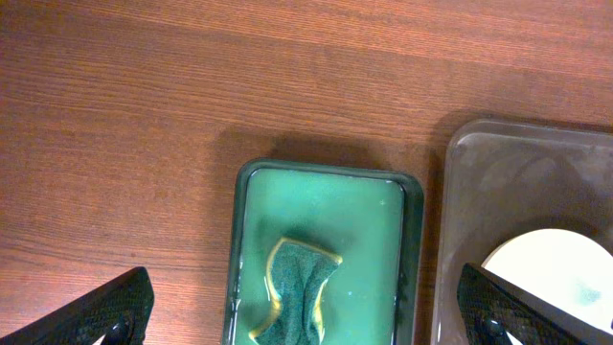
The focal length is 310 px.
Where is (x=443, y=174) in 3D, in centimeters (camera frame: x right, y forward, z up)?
(15.8, 35.9, -0.1)

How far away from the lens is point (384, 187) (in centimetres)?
34.8

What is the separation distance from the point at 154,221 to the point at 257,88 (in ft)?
0.605

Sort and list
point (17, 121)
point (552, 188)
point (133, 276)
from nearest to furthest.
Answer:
point (133, 276)
point (17, 121)
point (552, 188)

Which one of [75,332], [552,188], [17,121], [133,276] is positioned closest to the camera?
[75,332]

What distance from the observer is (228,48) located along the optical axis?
1.155 ft

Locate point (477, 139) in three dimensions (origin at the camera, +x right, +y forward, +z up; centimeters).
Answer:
(20.1, 36.4, 4.0)

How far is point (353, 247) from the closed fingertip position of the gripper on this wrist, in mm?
258

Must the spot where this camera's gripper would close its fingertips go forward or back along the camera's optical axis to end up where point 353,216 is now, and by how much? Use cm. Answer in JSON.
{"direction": "forward", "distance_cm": 25.0}

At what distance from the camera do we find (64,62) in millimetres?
339

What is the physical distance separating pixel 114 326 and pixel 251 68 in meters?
0.316

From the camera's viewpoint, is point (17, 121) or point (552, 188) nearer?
point (17, 121)

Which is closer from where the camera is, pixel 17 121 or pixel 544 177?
pixel 17 121

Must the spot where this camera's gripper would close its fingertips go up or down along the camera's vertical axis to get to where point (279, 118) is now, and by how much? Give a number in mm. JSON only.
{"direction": "up", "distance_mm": 96}

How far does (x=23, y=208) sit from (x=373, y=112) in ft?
1.292

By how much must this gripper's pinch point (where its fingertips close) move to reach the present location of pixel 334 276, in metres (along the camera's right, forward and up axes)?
(0.031, 0.244, -0.079)

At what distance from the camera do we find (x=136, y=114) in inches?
13.41

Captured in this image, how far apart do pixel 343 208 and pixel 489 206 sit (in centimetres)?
17.4

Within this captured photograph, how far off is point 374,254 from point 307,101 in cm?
18.7

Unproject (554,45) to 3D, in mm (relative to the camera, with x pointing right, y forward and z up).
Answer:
(305, 380, 158)

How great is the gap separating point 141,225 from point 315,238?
0.620ft

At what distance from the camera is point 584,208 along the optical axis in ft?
1.210

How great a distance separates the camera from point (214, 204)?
0.340m

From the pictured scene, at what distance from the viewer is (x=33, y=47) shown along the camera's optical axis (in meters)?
0.337

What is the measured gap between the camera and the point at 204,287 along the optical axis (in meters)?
0.334

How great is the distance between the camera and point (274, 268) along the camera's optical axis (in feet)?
1.041
